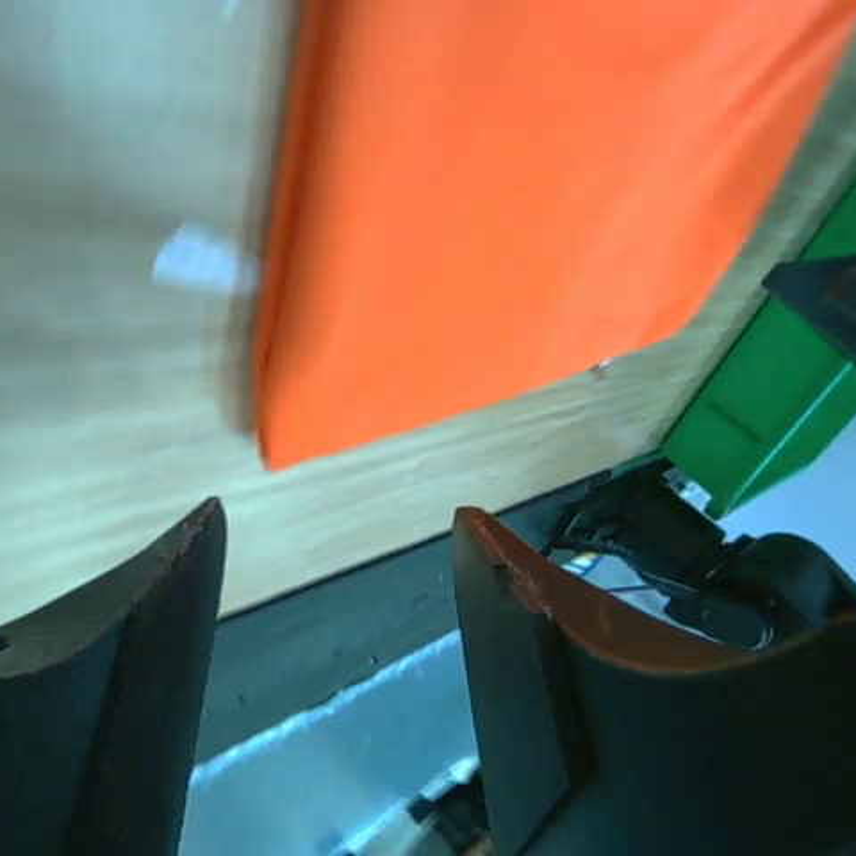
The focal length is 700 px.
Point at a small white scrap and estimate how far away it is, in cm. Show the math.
Pixel: (197, 259)
Edge pixels: (203, 289), (211, 232)
Span in the image = sqrt((211 - 203)**2 + (289 - 232)**2) = 58 px
Physical span ~ 1.3 cm
Distance = focal length * physical span / span in the image = 700 * 1.3 / 58 = 15.7 cm
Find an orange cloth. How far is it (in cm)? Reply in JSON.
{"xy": [521, 188], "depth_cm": 18.8}
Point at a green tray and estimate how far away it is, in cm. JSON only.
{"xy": [781, 393], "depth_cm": 42.9}
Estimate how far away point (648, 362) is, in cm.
37.4
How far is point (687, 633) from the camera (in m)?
0.08
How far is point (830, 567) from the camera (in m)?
0.44
